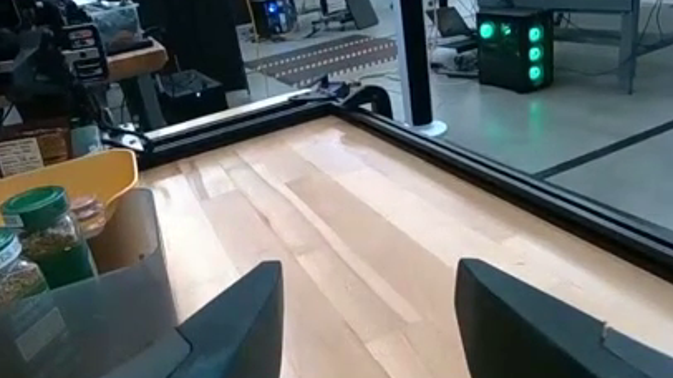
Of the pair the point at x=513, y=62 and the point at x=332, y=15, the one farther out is the point at x=332, y=15.
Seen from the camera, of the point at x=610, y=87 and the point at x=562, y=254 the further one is the point at x=610, y=87.
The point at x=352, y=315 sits 0.4m from the camera.
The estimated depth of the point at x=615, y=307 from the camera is 0.3m.
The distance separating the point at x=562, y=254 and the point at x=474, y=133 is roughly 2.0m.
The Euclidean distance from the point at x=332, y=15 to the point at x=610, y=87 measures 2.3m.
